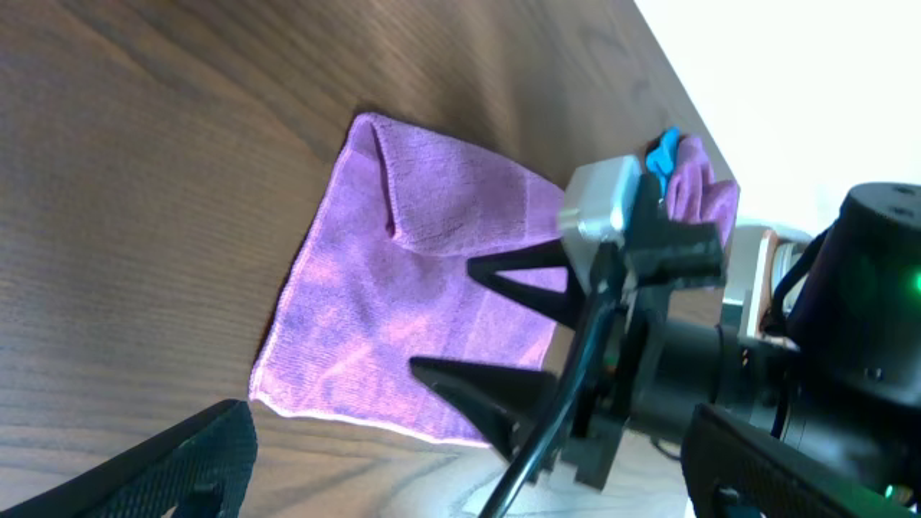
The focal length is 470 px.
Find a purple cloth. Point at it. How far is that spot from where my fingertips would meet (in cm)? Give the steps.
Where the fingertips would meet: at (459, 425), depth: about 9.5 cm
Purple cloth: at (429, 203), depth: about 34.1 cm
Forward = object depth - fingertip depth = 34.1 - 9.5 = 24.6 cm
Right of the fingertips: about -2.4 cm
Down from the fingertips: about -7.5 cm
Total distance = sqrt(forward^2 + right^2 + down^2) = sqrt(24.6^2 + (-2.4)^2 + (-7.5)^2) = 25.8 cm
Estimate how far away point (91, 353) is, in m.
0.205
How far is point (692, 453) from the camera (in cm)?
9.1
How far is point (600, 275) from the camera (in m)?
0.171
